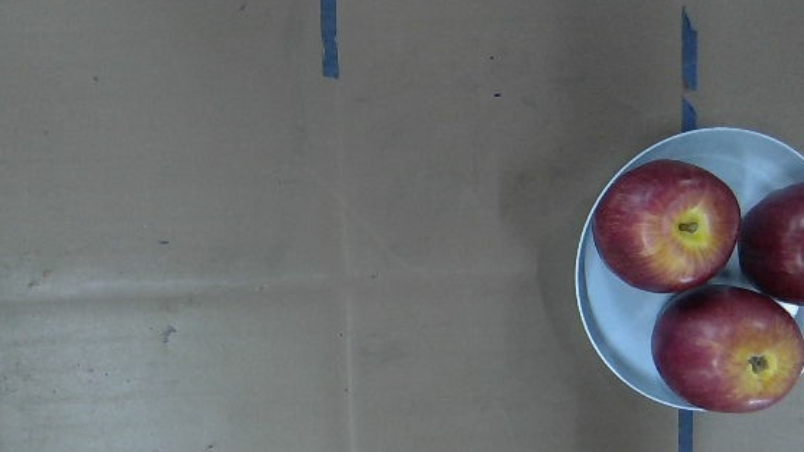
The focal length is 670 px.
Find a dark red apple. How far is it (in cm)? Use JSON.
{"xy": [772, 224], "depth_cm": 39.7}
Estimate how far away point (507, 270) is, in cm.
44.7
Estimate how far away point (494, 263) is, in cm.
44.6
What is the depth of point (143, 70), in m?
0.428
